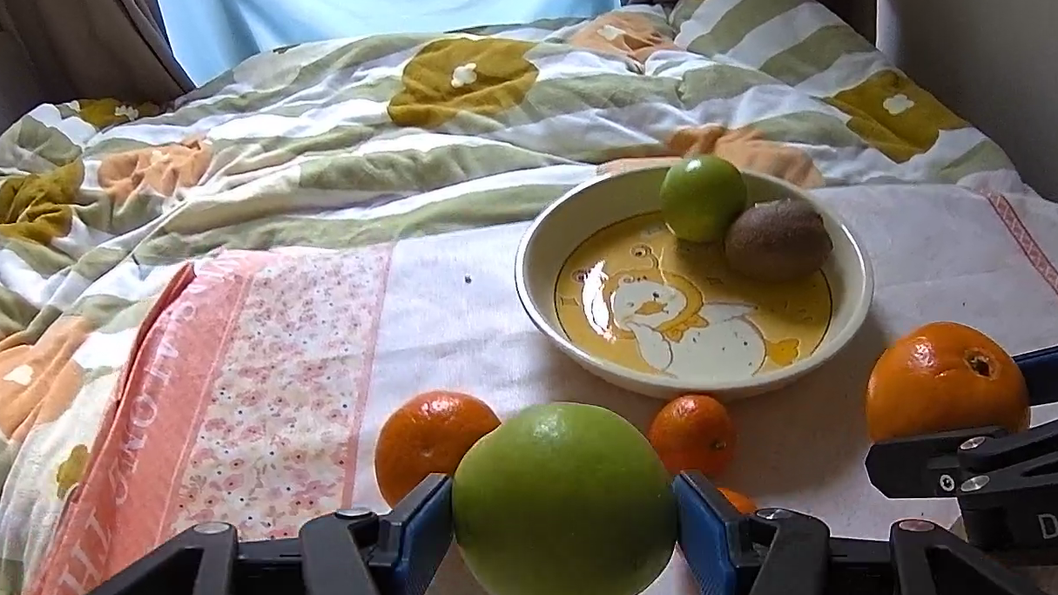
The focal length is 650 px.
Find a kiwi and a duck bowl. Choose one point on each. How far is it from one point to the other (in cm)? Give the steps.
Kiwi: at (781, 240), depth ≈ 34.7 cm
Duck bowl: at (660, 330), depth ≈ 35.5 cm
Gap across the image ≈ 8.5 cm
Depth gap = 35.5 - 34.7 = 0.8 cm
Distance = √(gap across the image² + depth gap²) = √(8.5² + 0.8²) = 8.5 cm
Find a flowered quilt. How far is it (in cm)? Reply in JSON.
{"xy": [355, 142], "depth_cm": 96.1}
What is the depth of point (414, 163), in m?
0.867
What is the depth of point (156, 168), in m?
0.938
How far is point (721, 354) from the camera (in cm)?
33.7
